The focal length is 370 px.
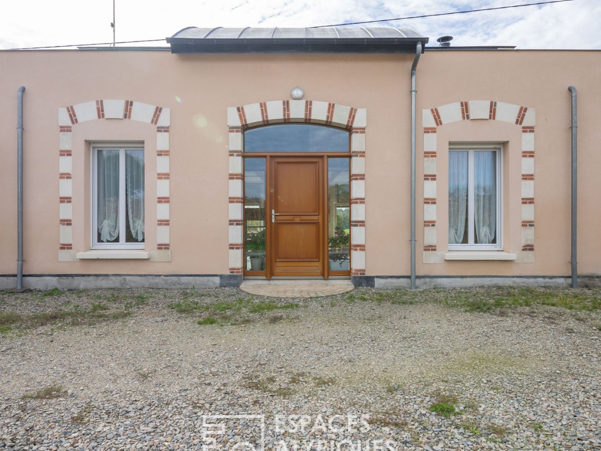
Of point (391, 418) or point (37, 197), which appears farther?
point (37, 197)

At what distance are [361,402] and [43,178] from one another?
5823mm

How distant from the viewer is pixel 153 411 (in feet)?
7.63

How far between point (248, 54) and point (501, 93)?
13.3ft

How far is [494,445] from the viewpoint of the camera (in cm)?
201

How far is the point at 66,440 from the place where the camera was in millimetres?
2045

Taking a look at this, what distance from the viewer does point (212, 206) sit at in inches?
230

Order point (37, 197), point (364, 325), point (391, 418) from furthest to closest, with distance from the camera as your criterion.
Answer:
point (37, 197) > point (364, 325) > point (391, 418)

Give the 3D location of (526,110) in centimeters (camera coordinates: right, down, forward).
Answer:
(356, -182, 582)

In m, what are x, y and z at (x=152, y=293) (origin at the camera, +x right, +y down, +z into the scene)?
(-2.18, 0.99, 5.49)

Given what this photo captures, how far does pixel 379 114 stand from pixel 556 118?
2.80 meters

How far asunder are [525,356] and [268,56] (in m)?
5.20

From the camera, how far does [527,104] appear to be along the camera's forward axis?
5.83 m

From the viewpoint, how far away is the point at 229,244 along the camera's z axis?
5.86 meters

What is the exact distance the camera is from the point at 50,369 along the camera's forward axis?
300 centimetres

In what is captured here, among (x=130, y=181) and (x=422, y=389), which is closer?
(x=422, y=389)

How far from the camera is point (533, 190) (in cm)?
586

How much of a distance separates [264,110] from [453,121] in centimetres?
299

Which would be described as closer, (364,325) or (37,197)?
(364,325)

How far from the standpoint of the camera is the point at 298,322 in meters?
4.21

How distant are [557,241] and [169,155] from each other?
6.27 metres

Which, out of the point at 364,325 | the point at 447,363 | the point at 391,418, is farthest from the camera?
the point at 364,325

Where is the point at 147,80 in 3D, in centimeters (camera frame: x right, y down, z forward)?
(-241, -228, 578)
